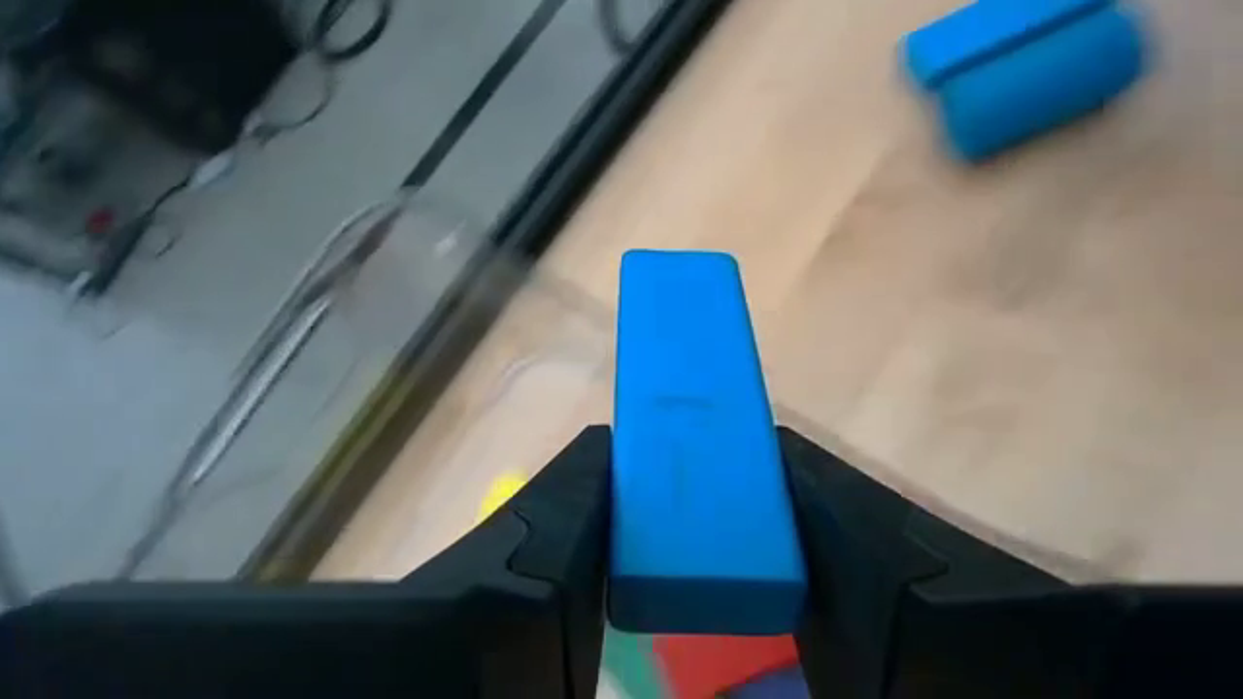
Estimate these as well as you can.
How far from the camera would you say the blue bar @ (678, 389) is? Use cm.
about 10.1 cm
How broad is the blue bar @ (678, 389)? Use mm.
about 24 mm
